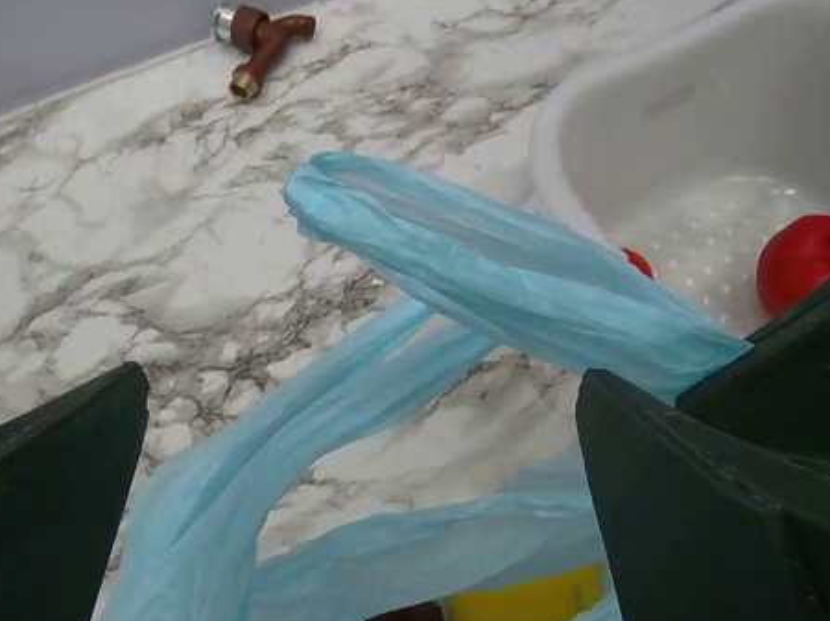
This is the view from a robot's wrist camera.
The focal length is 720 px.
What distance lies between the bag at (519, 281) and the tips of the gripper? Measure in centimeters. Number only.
4.4
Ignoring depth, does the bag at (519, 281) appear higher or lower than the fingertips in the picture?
higher
